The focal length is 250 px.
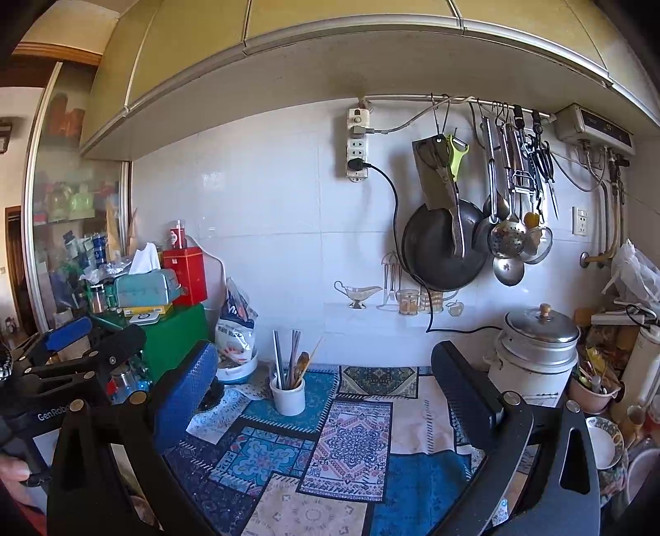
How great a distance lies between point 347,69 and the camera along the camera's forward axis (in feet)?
1.403

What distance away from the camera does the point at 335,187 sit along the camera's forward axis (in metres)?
0.661

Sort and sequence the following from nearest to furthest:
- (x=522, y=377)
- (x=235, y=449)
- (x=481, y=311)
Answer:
(x=522, y=377) → (x=235, y=449) → (x=481, y=311)

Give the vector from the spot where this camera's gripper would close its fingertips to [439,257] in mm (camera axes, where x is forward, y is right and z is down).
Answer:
(425, 273, -73)

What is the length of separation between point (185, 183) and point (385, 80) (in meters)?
0.728

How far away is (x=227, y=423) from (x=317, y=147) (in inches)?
31.20

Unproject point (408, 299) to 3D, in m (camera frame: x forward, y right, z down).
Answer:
(0.674, 0.236, 0.073)

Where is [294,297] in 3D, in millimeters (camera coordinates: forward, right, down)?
(759, -84, 74)

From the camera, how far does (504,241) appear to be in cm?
49.6

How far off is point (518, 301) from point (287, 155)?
0.806 metres

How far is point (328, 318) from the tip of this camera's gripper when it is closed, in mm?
623

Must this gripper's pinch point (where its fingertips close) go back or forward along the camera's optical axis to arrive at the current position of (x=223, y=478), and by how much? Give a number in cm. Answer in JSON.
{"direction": "forward", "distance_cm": 24.7}

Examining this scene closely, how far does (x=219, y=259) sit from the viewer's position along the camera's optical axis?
2.630 ft

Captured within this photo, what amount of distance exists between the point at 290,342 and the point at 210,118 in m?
0.764

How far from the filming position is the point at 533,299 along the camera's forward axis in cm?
57.0

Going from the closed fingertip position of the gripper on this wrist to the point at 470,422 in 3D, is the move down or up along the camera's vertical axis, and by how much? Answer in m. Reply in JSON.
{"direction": "down", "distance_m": 0.019}

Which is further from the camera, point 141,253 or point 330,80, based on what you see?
point 141,253

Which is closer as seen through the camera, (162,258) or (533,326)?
(533,326)

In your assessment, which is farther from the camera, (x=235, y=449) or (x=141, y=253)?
(x=141, y=253)

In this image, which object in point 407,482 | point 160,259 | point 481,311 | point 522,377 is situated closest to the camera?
point 407,482

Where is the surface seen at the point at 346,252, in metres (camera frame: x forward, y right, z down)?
(0.691, 0.065, -0.054)

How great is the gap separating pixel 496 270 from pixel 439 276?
0.523ft

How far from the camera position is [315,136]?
2.105 feet

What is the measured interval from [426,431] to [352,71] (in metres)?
0.873

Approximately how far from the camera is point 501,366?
0.474m

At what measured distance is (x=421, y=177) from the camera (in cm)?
54.2

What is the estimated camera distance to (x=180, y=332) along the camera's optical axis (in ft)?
2.233
